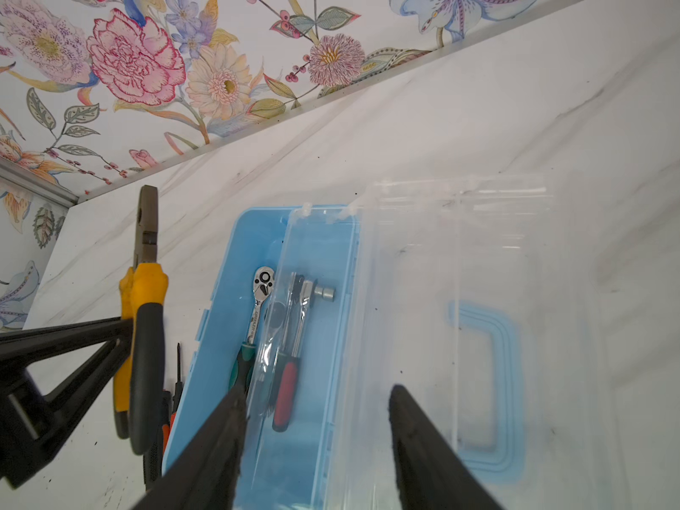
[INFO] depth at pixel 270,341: 0.330 metres.
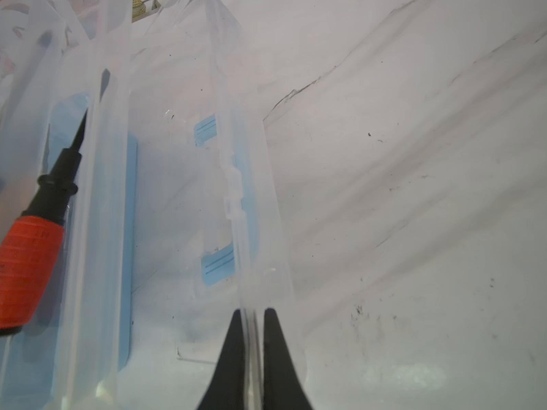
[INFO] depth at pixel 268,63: 0.268 metres.
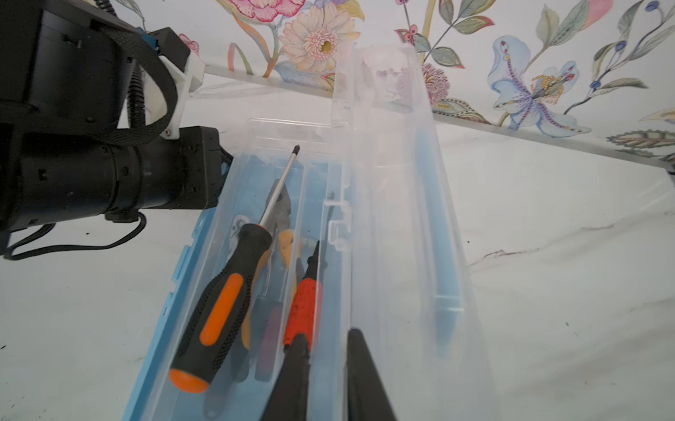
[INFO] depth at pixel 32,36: 0.113 metres.
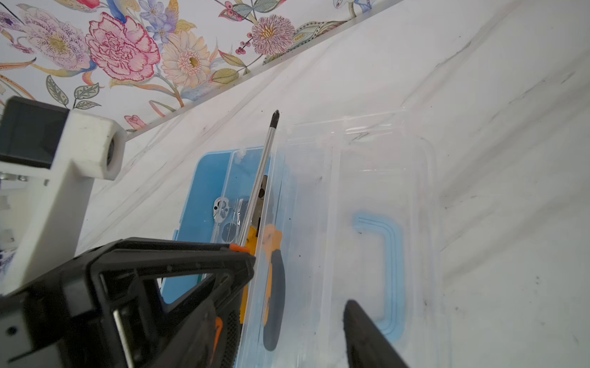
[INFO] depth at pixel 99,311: 0.100 metres.
